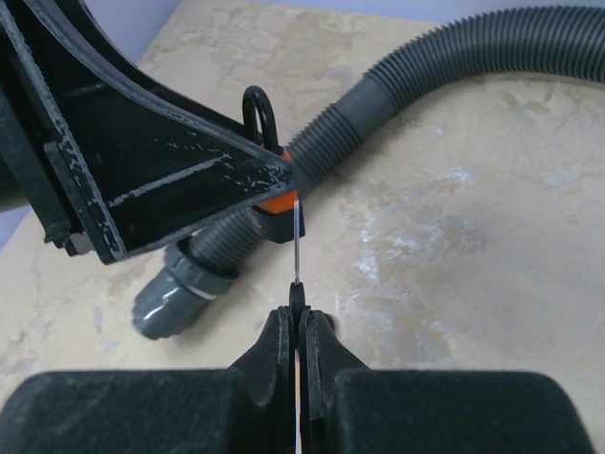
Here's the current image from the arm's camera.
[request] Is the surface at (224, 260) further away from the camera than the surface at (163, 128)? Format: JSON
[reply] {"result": true}
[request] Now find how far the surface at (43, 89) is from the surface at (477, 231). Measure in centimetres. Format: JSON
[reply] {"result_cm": 27.6}
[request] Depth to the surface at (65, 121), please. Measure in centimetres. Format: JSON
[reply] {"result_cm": 14.2}
